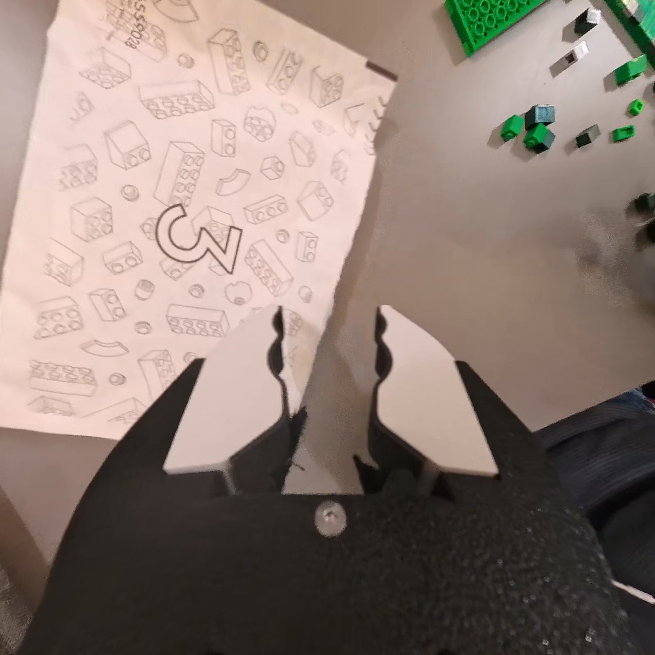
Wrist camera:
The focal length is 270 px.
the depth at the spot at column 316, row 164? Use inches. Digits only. 6.2
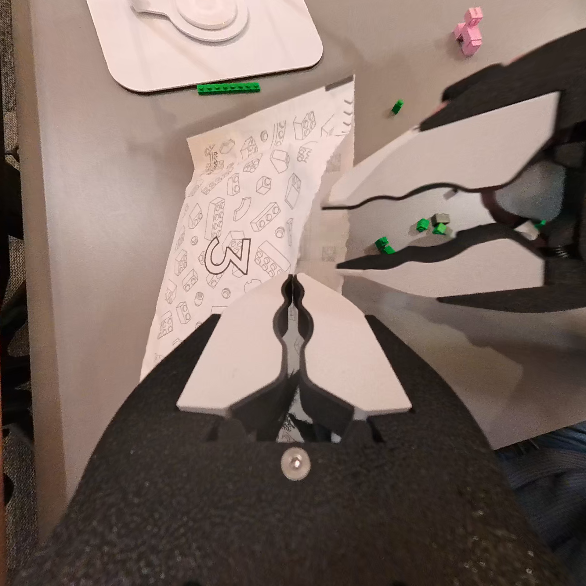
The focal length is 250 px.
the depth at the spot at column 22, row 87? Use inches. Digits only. 8.9
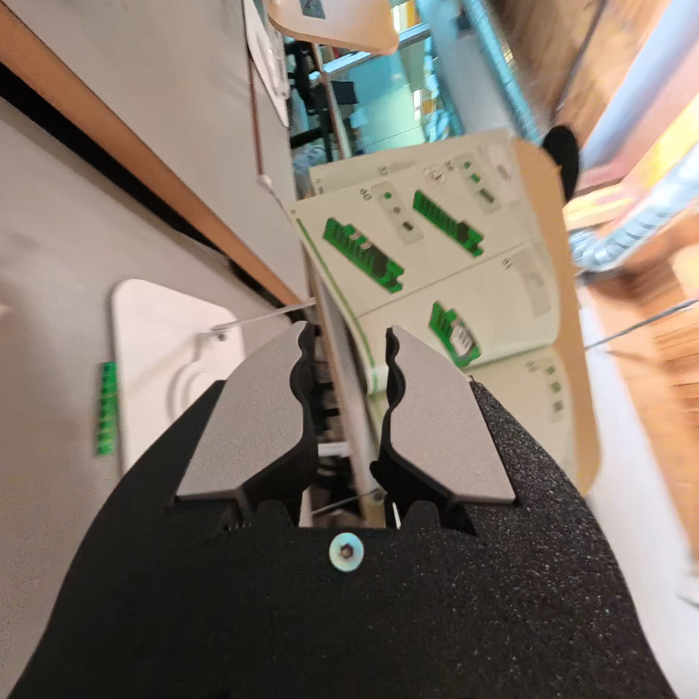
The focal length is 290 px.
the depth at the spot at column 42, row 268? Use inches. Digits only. 7.4
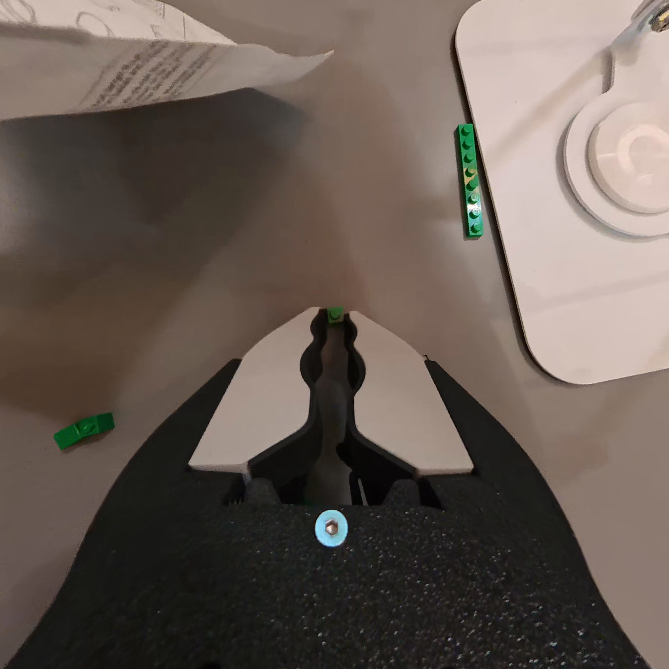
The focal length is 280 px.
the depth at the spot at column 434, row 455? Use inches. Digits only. 2.6
